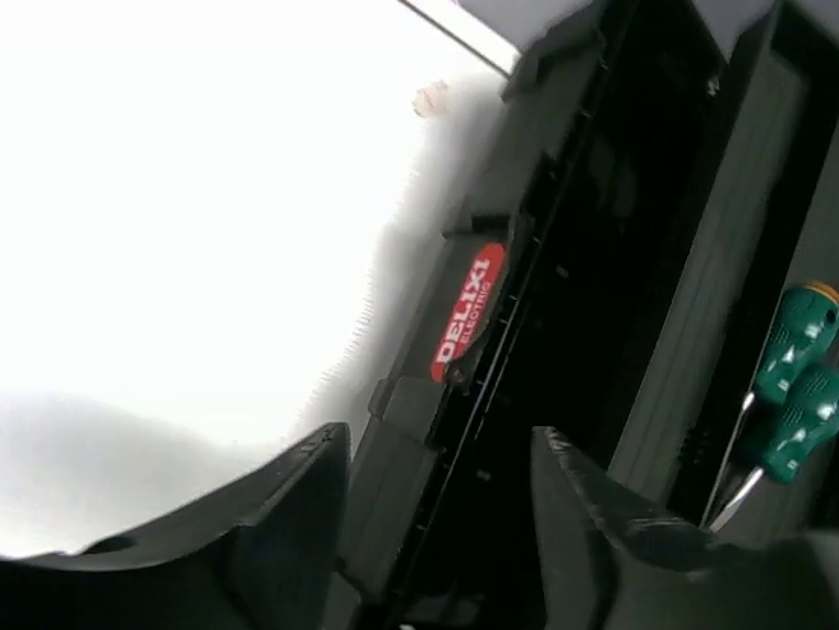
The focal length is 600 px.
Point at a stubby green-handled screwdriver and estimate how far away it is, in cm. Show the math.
Pixel: (813, 414)
Edges: (754, 430), (798, 469)
Apparent size = sqrt((798 - 754)**2 + (469 - 430)**2) = 59 px
True size ~ 2.6 cm
Depth = focal length * true size / apparent size = 600 * 2.6 / 59 = 26.4 cm
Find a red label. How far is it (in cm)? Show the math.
Pixel: (487, 267)
Edges: (440, 380), (495, 244)
Apparent size = sqrt((495 - 440)**2 + (380 - 244)**2) = 147 px
True size ~ 7.5 cm
Depth = focal length * true size / apparent size = 600 * 7.5 / 147 = 30.6 cm
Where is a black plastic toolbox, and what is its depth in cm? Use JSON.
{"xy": [658, 186], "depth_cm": 30.8}
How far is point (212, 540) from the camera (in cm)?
7.6
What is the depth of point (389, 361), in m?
0.439
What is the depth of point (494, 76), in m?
0.466
